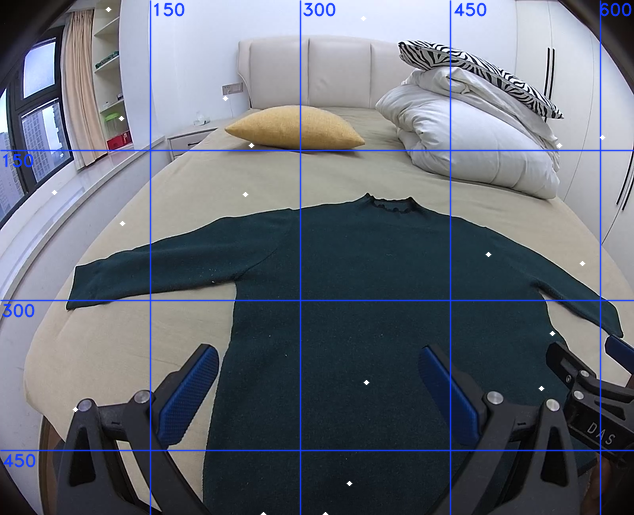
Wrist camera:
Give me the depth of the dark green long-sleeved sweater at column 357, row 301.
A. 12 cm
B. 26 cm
B
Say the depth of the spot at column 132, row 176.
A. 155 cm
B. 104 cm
B
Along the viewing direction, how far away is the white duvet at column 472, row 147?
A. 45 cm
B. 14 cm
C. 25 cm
A
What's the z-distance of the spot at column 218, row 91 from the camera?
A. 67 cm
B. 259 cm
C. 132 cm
C
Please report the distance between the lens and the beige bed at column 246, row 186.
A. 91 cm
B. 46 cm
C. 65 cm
B
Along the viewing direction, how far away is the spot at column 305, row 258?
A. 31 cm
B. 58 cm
A
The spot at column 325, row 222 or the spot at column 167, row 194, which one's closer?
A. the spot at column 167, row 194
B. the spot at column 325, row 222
B
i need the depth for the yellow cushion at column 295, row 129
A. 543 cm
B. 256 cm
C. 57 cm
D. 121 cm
C
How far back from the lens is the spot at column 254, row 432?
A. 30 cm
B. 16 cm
B
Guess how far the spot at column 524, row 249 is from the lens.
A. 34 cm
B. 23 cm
A
